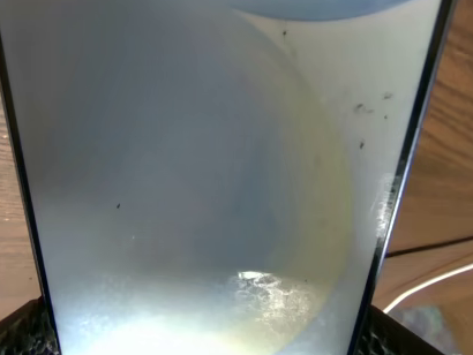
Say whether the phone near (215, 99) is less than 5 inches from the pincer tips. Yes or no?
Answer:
yes
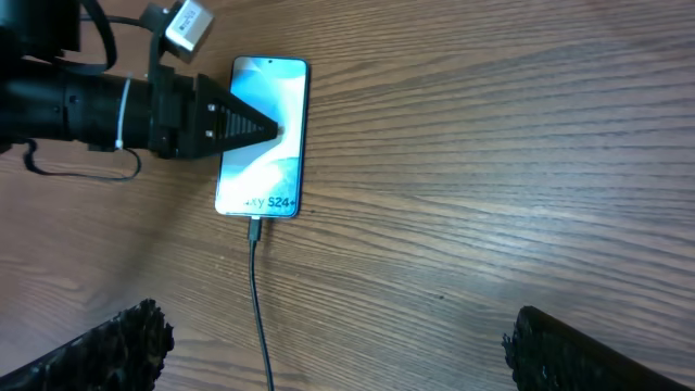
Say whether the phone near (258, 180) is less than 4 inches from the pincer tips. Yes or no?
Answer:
no
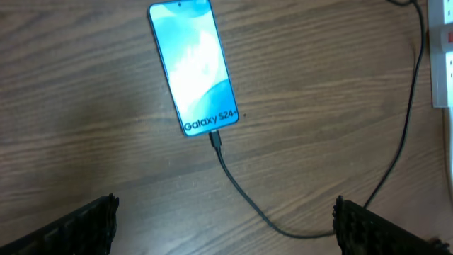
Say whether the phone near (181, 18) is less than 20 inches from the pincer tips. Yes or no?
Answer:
yes
